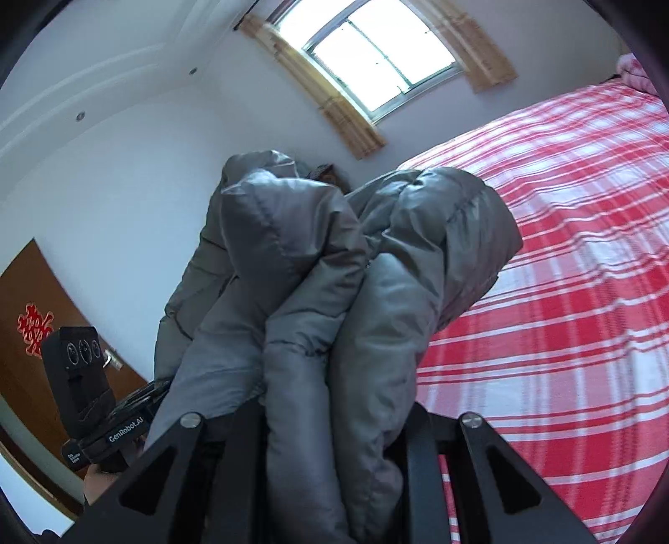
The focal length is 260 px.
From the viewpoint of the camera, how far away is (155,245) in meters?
1.586

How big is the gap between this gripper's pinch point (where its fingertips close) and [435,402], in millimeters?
179

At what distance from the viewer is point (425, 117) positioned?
1.596 metres

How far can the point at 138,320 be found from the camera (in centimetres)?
140.4

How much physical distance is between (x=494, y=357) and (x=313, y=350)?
0.238m

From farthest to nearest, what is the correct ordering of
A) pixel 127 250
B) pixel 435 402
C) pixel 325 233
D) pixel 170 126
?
pixel 170 126
pixel 127 250
pixel 435 402
pixel 325 233

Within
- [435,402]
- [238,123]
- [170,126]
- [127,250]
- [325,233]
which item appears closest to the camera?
[325,233]

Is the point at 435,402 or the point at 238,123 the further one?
the point at 238,123

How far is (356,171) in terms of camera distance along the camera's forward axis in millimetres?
2229

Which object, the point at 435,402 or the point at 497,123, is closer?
the point at 435,402

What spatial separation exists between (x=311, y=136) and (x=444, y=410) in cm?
250.9

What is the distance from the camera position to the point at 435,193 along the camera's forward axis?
0.356 feet

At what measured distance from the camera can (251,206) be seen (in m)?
0.086

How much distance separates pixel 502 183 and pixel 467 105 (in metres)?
1.601

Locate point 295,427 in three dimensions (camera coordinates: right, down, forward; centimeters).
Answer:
(-0.9, 4.3, 6.8)

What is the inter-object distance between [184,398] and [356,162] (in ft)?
7.890

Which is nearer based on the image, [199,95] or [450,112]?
[450,112]

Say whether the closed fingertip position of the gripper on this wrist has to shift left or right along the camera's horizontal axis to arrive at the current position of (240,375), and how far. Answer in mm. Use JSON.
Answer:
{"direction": "left", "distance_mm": 37}

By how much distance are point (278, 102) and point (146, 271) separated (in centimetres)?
195.2

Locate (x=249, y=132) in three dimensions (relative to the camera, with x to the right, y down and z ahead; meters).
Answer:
(-0.835, -1.670, 2.357)

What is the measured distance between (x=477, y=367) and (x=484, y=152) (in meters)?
0.728

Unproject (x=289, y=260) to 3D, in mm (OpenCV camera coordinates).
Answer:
(-13, -9, 93)

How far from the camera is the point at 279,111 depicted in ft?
6.853

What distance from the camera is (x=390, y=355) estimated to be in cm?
7.7

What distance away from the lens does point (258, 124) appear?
2.298m

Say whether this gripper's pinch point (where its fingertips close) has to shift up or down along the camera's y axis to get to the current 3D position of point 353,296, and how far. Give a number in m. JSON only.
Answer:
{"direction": "up", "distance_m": 0.032}

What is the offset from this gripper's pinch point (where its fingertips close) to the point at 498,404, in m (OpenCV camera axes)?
(0.162, 0.076, 0.053)
